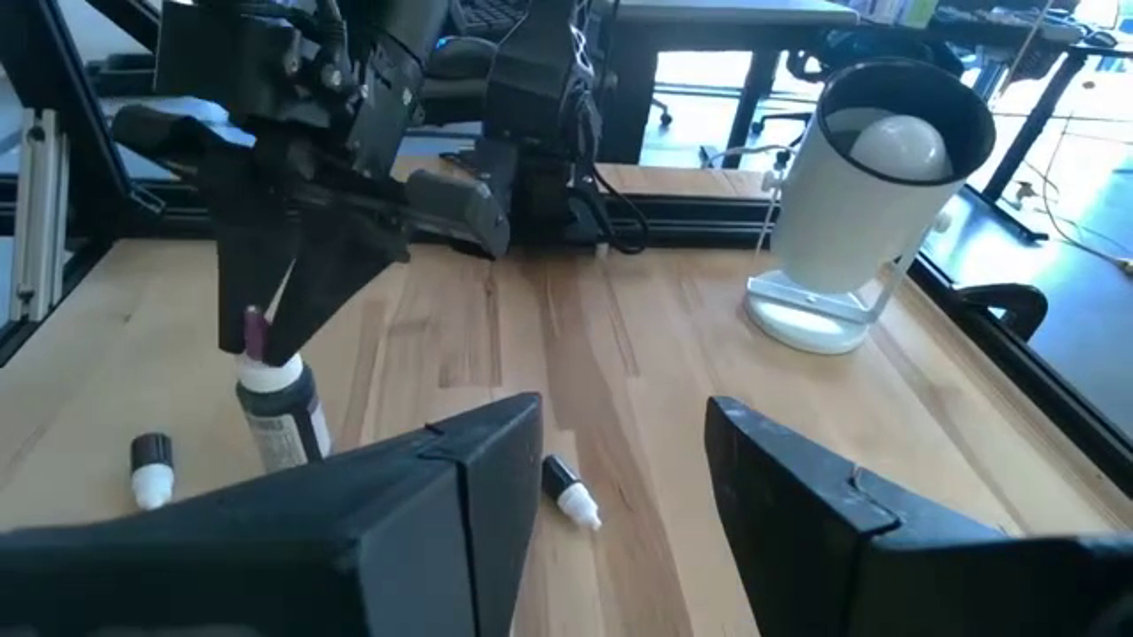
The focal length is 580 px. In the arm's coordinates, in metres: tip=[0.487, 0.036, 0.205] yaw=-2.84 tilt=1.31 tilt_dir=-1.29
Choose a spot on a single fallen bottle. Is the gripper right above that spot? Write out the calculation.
Single fallen bottle: pixel (570, 492)
Where the gripper would land: below the image
Error right in the image ~ -0.002 m
Error up in the image ~ 0.125 m
Image right, in the arm's axes = (cos(yaw), sin(yaw)) = (cos(-2.84), sin(-2.84)) = (-0.955, -0.297)
Image up, in the arm's axes = (-sin(yaw), cos(yaw)) = (0.297, -0.955)
Move = error right * image right + error up * image up = -0.002 * (-0.955, -0.297) + 0.125 * (0.297, -0.955) = (0.039, -0.119) m
Goal = tip + move = (0.487, 0.036) + (0.039, -0.119) = (0.526, -0.083) m
Length of the move = sqrt(0.039**2 + (-0.119)**2) = 0.125 m
Lined up (within 0.02 m)? 0.125 >= 0.02, so no
